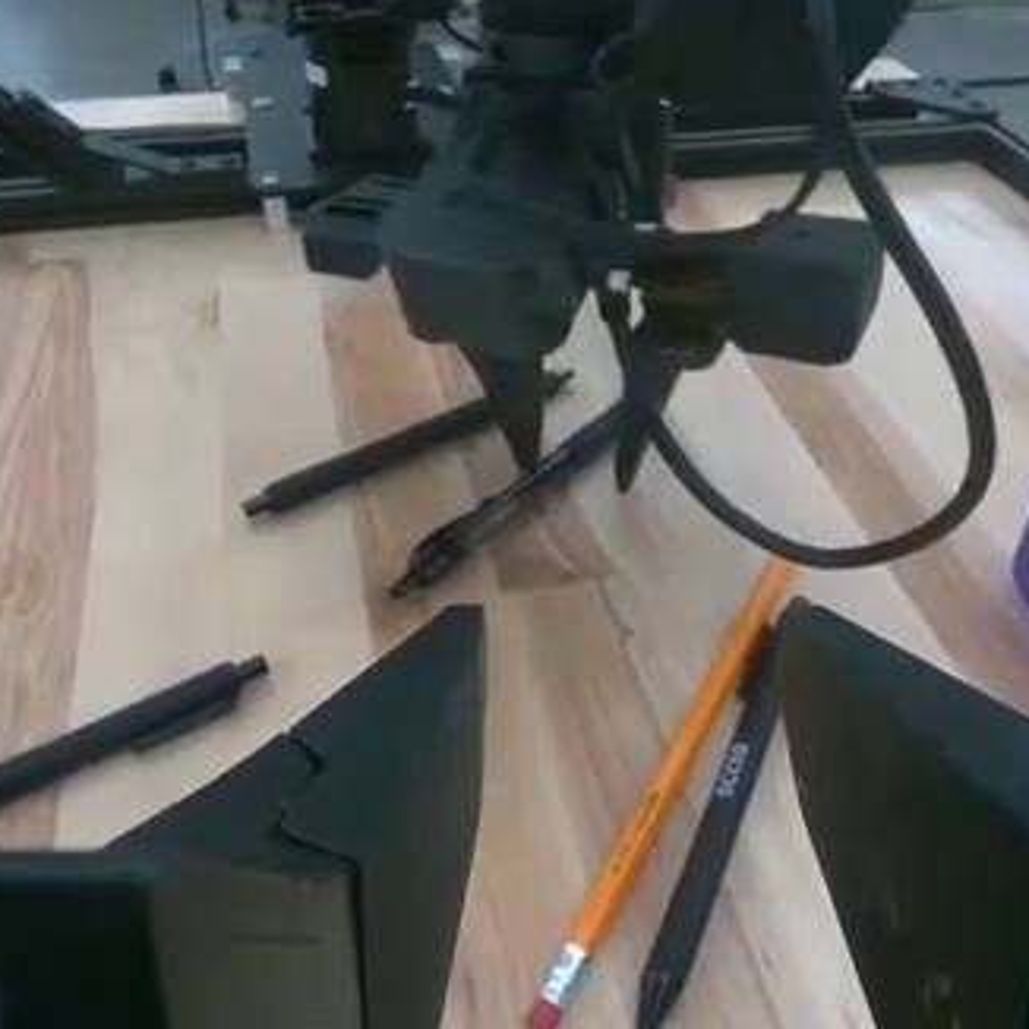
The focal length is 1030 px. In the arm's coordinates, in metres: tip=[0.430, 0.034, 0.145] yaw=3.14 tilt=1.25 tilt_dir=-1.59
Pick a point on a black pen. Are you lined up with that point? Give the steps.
Black pen: at (677, 939)
Spot straight below the gripper: below the picture
Error right in the picture ≈ 0.031 m
Error up in the picture ≈ 0.046 m
Picture right, in the arm's axes = (cos(yaw), sin(yaw)) = (cos(3.14), sin(3.14)) = (-1.000, 0.002)
Picture up, in the arm's axes = (-sin(yaw), cos(yaw)) = (-0.002, -1.000)
Move = error right × picture right + error up × picture up = 0.031 × (-1.000, 0.002) + 0.046 × (-0.002, -1.000) = (-0.031, -0.046) m
Goal = tip + move = (0.430, 0.034) + (-0.031, -0.046) = (0.399, -0.012) m
Length of the move = √((-0.031)² + (-0.046)²) = 0.055 m
Lined up (within 0.02 m)? 0.055 ≥ 0.02, so no
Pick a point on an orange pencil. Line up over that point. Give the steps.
Orange pencil: at (591, 923)
Spot straight below the gripper: below the picture
Error right in the picture ≈ 0.011 m
Error up in the picture ≈ 0.049 m
Picture right, in the arm's axes = (cos(yaw), sin(yaw)) = (cos(3.14), sin(3.14)) = (-1.000, 0.002)
Picture up, in the arm's axes = (-sin(yaw), cos(yaw)) = (-0.002, -1.000)
Move = error right × picture right + error up × picture up = 0.011 × (-1.000, 0.002) + 0.049 × (-0.002, -1.000) = (-0.011, -0.049) m
Goal = tip + move = (0.430, 0.034) + (-0.011, -0.049) = (0.419, -0.015) m
Length of the move = √((-0.011)² + (-0.049)²) = 0.050 m
Lined up before the move (within 0.02 m)? 0.050 ≥ 0.02, so no
